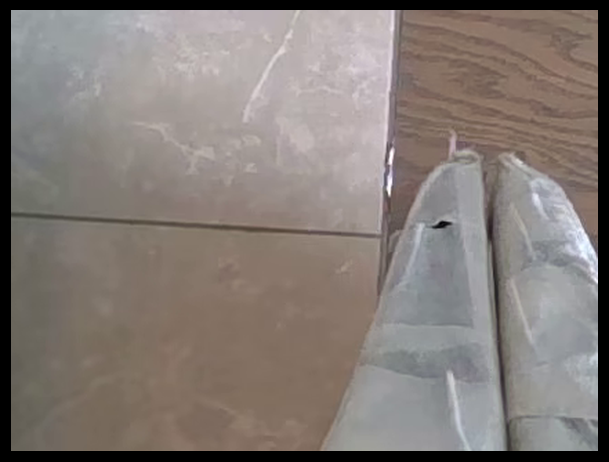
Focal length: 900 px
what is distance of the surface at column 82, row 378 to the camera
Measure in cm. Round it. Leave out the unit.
65

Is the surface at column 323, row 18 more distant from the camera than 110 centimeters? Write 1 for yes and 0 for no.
0

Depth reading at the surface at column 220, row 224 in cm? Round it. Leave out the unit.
64

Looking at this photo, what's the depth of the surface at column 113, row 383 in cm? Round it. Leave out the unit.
64

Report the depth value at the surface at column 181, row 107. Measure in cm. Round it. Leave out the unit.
65

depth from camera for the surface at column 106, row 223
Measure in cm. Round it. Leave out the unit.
65

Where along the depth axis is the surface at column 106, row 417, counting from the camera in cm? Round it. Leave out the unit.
64

